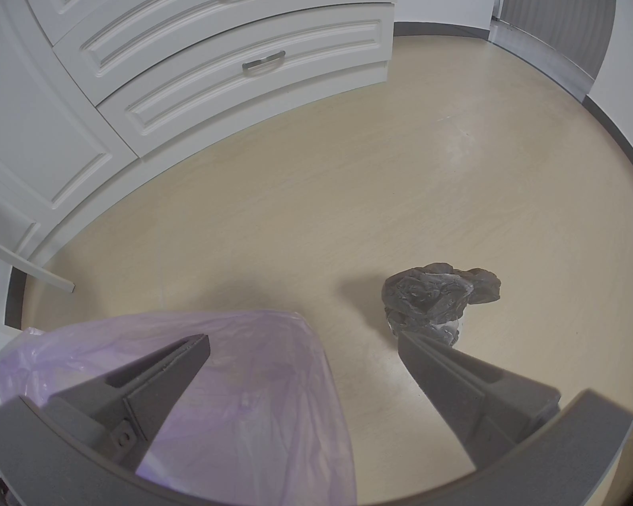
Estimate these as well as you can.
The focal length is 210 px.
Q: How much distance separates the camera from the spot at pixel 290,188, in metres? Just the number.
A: 0.40
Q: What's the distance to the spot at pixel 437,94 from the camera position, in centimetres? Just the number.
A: 50
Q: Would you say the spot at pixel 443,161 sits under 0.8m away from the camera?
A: Yes.
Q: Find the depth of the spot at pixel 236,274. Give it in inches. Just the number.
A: 13
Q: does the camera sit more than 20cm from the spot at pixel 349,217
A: Yes.
